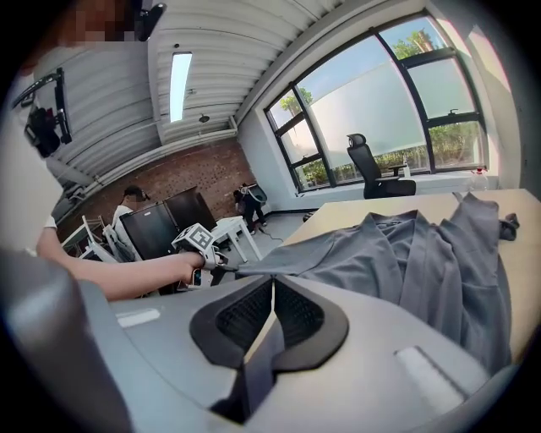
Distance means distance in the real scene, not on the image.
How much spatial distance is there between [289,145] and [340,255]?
2.729 metres

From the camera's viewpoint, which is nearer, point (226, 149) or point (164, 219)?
point (164, 219)

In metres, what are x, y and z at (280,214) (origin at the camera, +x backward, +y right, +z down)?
(-3.289, 0.129, 0.022)

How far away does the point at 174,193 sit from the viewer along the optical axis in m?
2.286

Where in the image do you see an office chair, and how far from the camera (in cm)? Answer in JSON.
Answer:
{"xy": [371, 169], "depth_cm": 119.2}

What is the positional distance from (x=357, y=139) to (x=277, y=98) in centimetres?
192.2

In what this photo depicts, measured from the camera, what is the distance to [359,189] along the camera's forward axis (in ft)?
5.496

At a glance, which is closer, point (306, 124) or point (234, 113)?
point (306, 124)

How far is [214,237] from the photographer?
327 millimetres

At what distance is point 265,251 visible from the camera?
6.242 feet

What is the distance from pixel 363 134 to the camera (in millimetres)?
1483

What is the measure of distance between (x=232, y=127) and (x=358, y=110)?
107.47 inches

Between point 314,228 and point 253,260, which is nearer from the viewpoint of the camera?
point 314,228

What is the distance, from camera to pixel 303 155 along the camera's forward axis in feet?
7.902

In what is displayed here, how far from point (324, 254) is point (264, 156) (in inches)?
112.94

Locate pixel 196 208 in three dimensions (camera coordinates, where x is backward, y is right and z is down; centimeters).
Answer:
(-108.8, -74.2, -4.8)

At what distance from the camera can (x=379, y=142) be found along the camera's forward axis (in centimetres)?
138.2

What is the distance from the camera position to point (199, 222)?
43.34 inches
